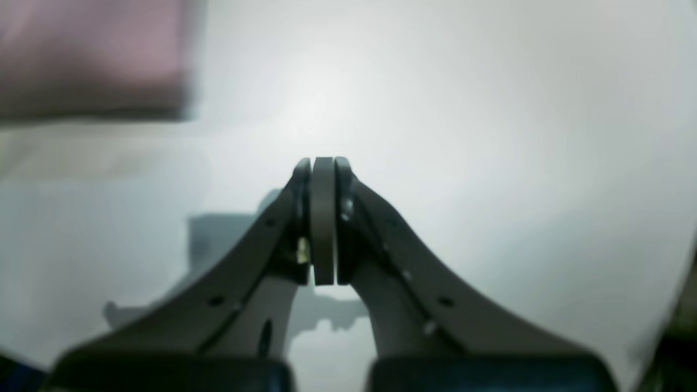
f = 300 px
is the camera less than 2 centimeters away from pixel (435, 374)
nope
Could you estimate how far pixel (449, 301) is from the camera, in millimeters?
I'd say 59 millimeters.
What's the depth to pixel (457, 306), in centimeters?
The depth is 5.8 centimeters.
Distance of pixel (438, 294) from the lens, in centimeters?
Maybe 6.0 centimeters.
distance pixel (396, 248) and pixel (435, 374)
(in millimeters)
It's about 38 millimeters.
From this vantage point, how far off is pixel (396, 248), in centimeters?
About 7.4 centimeters from the camera.
